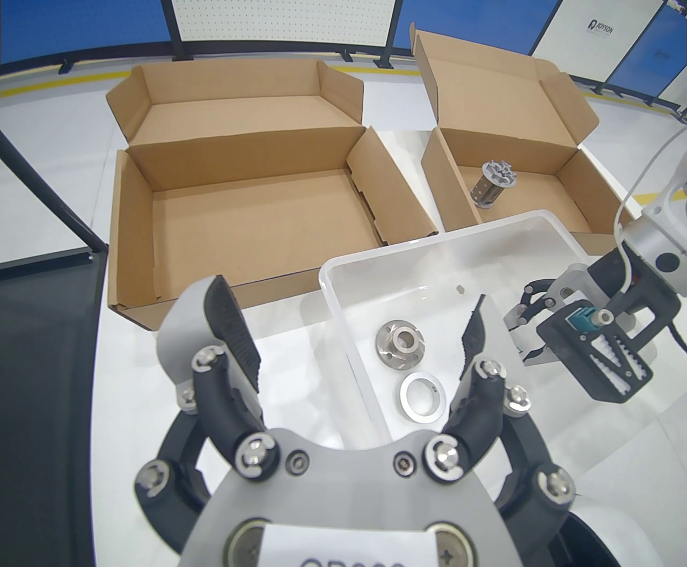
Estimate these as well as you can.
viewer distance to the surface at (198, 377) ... 0.08 m.
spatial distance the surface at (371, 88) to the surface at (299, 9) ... 0.60 m.
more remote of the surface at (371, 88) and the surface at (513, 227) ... The surface at (371, 88).
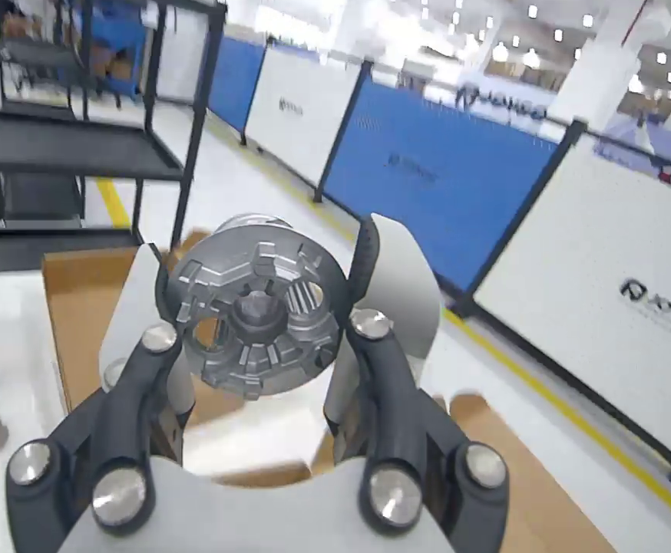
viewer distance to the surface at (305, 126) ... 2.70 m.
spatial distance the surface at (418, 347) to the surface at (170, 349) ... 0.06 m.
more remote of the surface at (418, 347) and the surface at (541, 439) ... The surface at (541, 439).
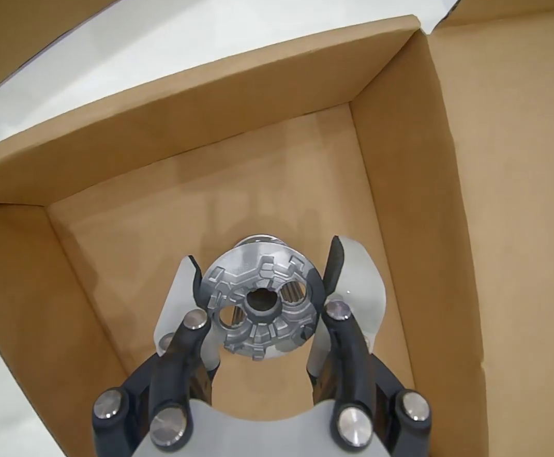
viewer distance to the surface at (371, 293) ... 0.09 m.
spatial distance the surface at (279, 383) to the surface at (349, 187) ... 0.15 m.
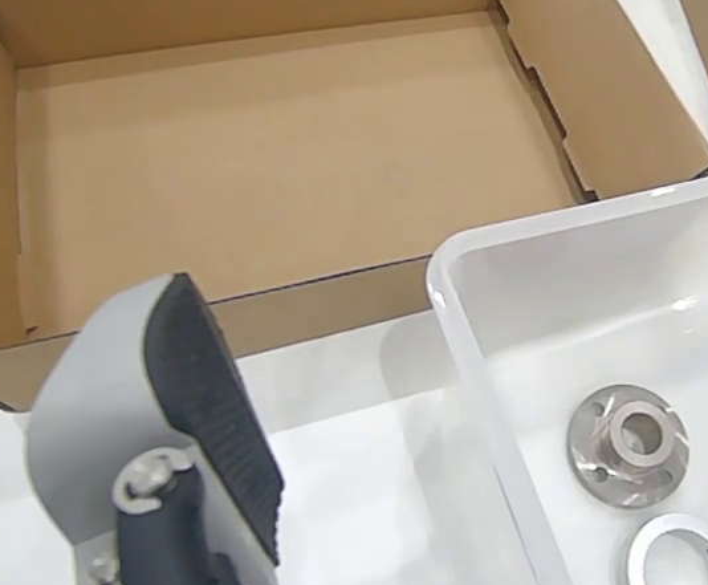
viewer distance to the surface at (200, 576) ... 0.08 m.
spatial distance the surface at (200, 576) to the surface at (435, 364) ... 0.23 m.
